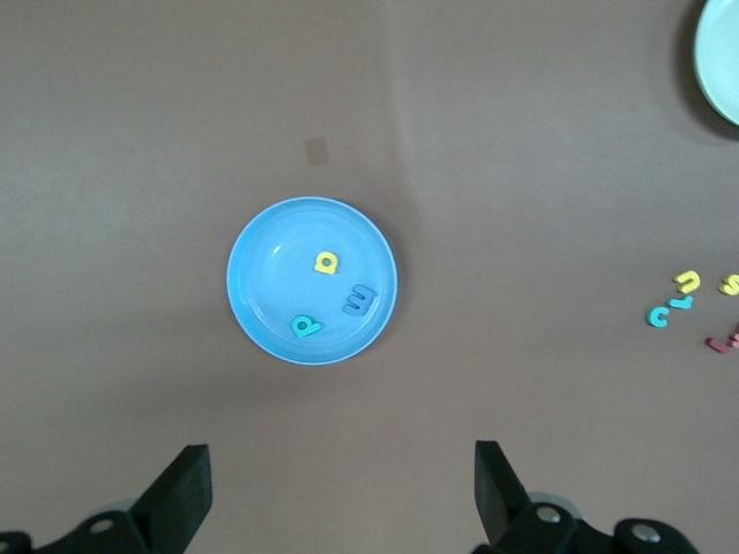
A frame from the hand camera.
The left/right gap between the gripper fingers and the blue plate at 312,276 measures 0.063 metres to the left.
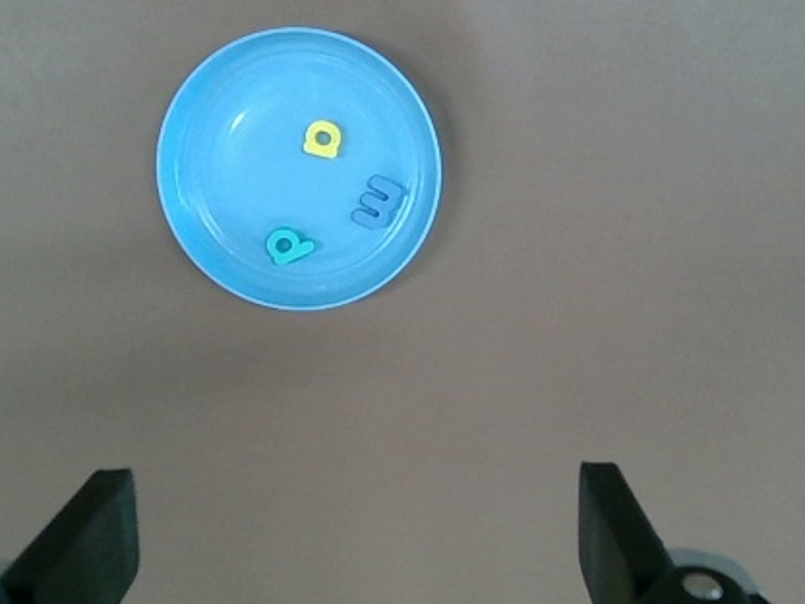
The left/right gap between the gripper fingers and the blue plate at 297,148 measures 0.070 metres to the left.
